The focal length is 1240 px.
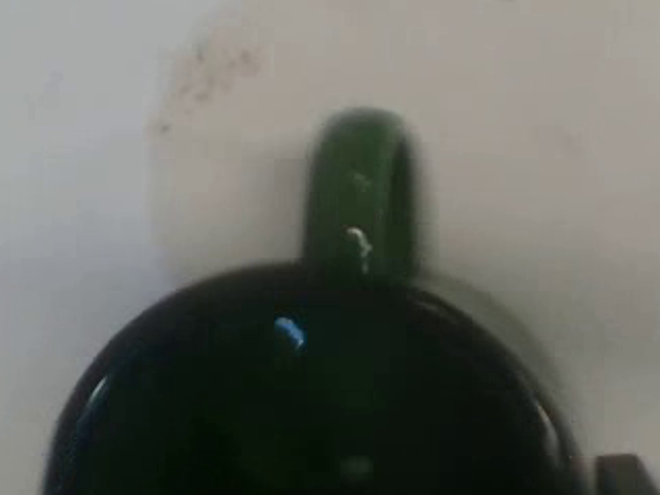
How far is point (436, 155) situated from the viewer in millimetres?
260

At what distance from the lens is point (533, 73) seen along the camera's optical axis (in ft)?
0.830

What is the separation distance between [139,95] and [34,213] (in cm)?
3.7

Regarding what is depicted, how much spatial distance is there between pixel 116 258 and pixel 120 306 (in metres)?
0.011

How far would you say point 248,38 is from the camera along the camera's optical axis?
26.9cm

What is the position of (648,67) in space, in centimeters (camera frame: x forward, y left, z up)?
(24.7, -6.2, 3.5)

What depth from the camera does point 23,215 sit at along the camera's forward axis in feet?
0.938

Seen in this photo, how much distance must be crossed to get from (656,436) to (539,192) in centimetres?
5.5

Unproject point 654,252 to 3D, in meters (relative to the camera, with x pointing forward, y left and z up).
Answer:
(0.249, -0.065, -0.001)

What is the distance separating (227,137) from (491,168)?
2.27 inches

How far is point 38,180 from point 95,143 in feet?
0.055

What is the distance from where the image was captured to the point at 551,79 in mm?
252

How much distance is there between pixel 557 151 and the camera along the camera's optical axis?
9.95 inches

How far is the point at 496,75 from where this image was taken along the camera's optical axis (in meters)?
0.255

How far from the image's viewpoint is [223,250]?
0.897 ft

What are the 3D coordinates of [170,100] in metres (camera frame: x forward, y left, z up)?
(0.274, 0.035, 0.032)

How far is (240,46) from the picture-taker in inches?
10.60
